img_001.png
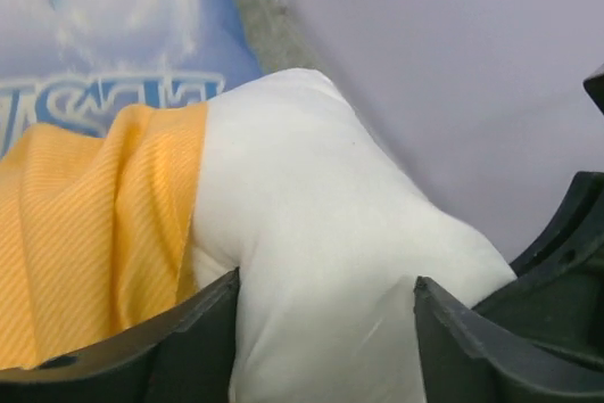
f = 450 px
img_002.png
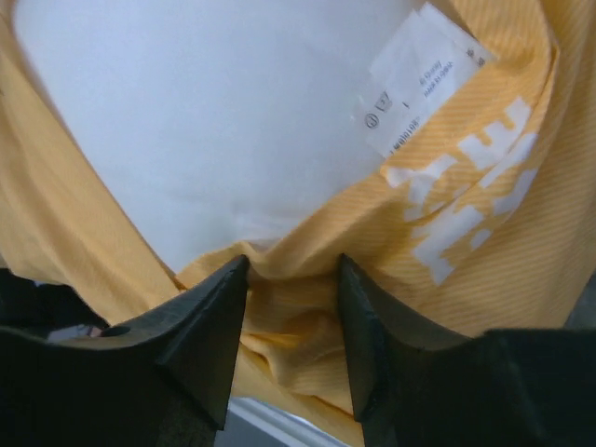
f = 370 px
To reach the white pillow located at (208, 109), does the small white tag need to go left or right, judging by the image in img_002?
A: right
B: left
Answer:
B
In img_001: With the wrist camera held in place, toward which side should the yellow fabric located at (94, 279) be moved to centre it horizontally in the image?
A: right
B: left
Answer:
A
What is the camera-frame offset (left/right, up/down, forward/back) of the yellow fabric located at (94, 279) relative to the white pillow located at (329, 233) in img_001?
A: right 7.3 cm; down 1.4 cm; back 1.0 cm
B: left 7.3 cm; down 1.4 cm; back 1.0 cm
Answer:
B
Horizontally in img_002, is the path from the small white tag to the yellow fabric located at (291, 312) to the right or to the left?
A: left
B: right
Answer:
A
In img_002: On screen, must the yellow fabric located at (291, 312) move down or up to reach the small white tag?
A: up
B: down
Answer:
A
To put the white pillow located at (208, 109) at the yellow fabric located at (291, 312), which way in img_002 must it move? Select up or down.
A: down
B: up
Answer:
A
